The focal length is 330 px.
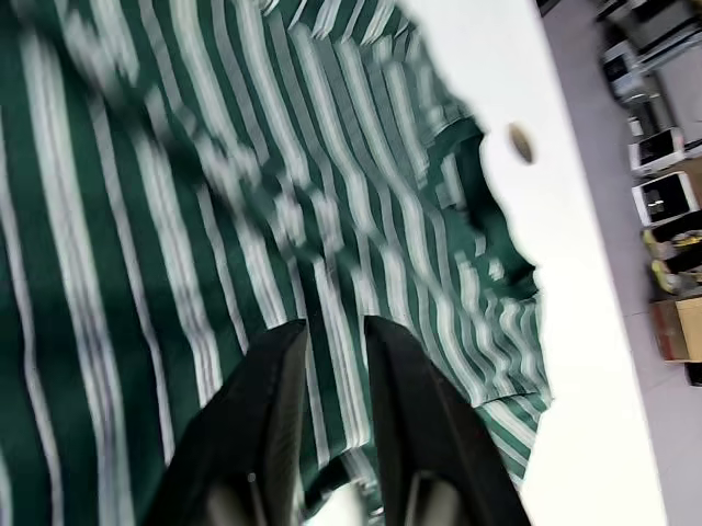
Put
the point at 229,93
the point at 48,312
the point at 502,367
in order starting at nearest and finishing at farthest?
the point at 48,312, the point at 229,93, the point at 502,367

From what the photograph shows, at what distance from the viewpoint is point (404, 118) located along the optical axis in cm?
26.9

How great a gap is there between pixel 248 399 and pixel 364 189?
0.186 m

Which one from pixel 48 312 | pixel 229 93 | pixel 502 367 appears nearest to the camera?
pixel 48 312

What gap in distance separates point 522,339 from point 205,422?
0.289 meters

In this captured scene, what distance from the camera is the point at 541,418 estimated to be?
0.279 metres

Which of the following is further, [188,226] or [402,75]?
[402,75]

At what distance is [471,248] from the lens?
0.905 ft

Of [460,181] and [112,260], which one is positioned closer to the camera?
[112,260]

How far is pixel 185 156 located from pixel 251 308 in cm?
8.0

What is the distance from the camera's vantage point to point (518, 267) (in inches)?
11.50

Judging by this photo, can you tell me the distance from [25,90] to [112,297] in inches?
3.54

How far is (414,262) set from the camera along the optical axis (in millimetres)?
234

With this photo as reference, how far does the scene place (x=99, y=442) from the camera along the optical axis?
0.408ft

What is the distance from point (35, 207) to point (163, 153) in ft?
0.182

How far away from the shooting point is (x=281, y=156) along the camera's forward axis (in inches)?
7.80

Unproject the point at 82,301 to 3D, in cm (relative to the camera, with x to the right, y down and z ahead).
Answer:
(-10.3, 0.5, 13.0)

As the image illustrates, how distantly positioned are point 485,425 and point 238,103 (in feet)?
0.670

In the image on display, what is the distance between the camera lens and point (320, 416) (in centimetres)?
16.8

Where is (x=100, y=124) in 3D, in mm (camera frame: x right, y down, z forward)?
(-107, -72, 144)

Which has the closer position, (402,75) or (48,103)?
(48,103)

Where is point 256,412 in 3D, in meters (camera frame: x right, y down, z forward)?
(-0.017, 0.023, 0.063)

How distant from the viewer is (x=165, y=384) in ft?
0.451
